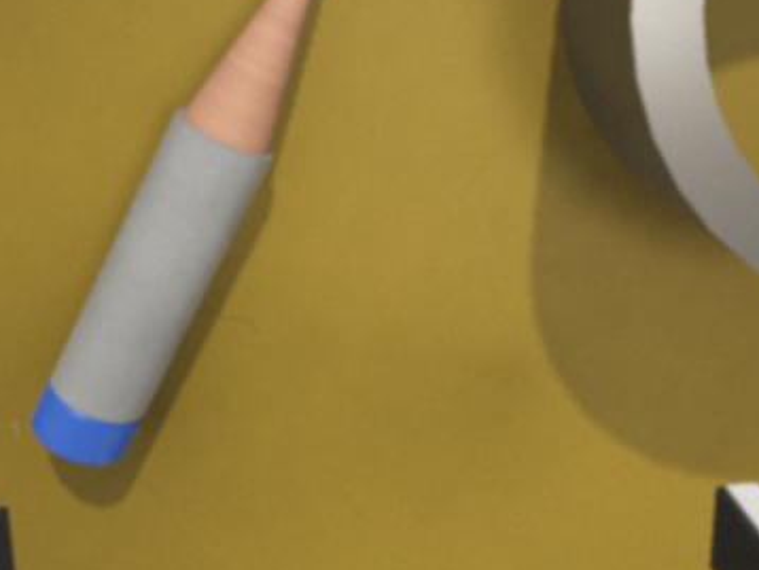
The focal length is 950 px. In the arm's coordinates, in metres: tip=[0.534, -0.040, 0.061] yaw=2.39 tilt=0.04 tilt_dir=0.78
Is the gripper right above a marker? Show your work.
Marker: pixel (174, 236)
Spot straight below the gripper: (366, 349)
Offset right in the picture ≈ -0.032 m
Offset up in the picture ≈ 0.029 m
Picture right, in the arm's axes = (cos(yaw), sin(yaw)) = (cos(2.39), sin(2.39)) = (-0.731, 0.683)
Picture up, in the arm's axes = (-sin(yaw), cos(yaw)) = (-0.683, -0.731)
Move = offset right × picture right + offset up × picture up = -0.032 × (-0.731, 0.683) + 0.029 × (-0.683, -0.731) = (0.004, -0.043) m
Target = tip + move = (0.534, -0.040) + (0.004, -0.043) = (0.538, -0.083) m
Distance to move = √(0.004² + (-0.043)²) = 0.043 m
Lined up (within 0.02 m)? 0.043 ≥ 0.02, so no
